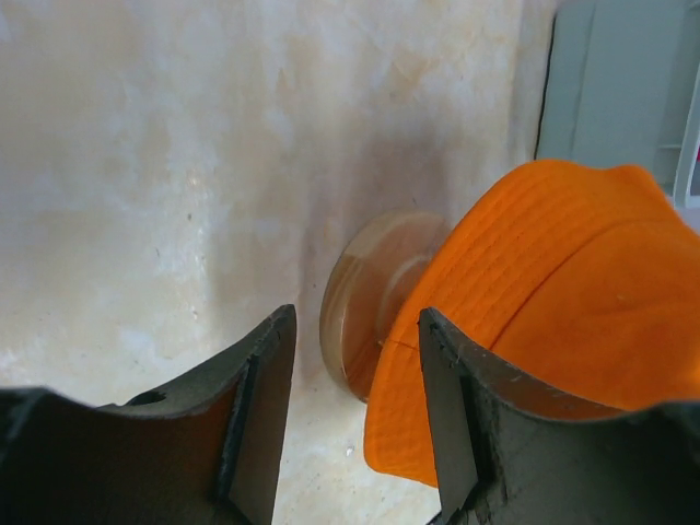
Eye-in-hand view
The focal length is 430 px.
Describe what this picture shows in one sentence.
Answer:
Two dark gripper fingers reach over a pale mottled surface towards an orange fabric item that looks like a cap, which partly covers a round wooden base, with a grey plastic container at the top right.
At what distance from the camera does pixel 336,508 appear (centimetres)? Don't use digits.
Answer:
thirty-five centimetres
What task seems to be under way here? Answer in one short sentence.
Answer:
The gripper seems to be picking up or placing an orange cap at a round wooden stand.
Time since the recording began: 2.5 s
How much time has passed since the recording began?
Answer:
2.5 seconds
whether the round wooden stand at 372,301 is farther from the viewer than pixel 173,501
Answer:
yes
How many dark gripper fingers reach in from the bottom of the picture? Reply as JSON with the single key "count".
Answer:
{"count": 2}
